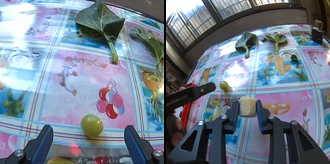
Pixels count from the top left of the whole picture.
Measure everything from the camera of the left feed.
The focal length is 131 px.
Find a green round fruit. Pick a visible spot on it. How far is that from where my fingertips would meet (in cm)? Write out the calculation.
Where the fingertips would meet: at (88, 126), depth ≈ 13.1 cm
Green round fruit: at (91, 126), depth ≈ 13.4 cm
Ahead = object depth − fingertip depth = 13.4 − 13.1 = 0.3 cm
Right of the fingertips ≈ 0.4 cm
Down from the fingertips ≈ 0.0 cm
Straight-line distance = √(ahead² + right² + down²) = √(0.3² + 0.4² + 0.0²) = 0.5 cm
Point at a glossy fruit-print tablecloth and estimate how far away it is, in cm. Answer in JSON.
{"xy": [69, 80], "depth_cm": 18.0}
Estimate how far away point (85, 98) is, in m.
0.170
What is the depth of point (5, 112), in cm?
13.8
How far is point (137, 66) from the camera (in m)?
0.228
